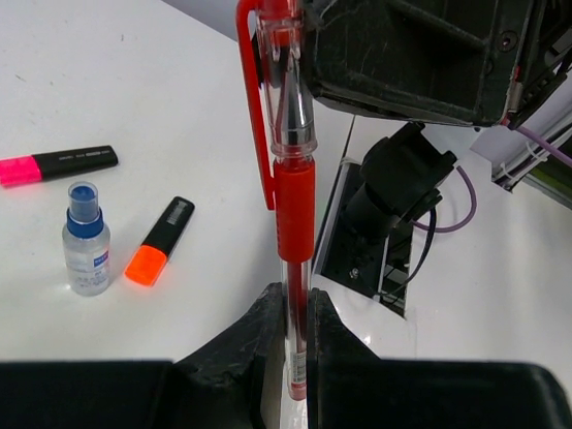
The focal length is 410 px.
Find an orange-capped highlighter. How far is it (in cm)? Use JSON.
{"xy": [145, 268], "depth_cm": 36.8}
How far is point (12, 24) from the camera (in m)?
0.47
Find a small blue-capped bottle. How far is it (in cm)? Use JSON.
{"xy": [85, 233], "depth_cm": 27.7}
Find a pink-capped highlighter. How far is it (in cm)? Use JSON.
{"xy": [17, 171], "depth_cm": 36.4}
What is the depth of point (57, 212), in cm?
37.5
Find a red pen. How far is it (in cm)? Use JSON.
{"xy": [289, 185], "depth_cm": 9.6}
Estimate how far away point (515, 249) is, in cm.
64.9
